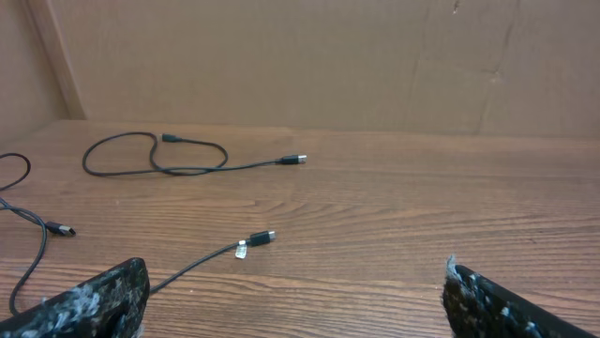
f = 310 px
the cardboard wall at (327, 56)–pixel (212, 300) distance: 44cm
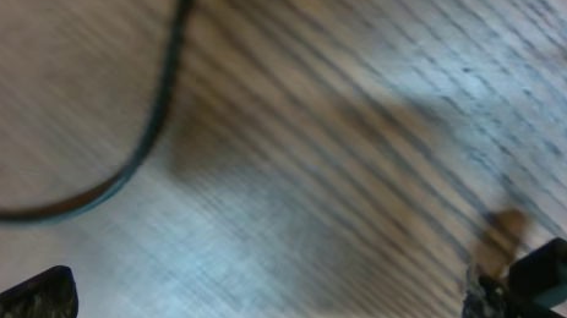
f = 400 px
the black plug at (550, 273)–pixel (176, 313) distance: 11cm
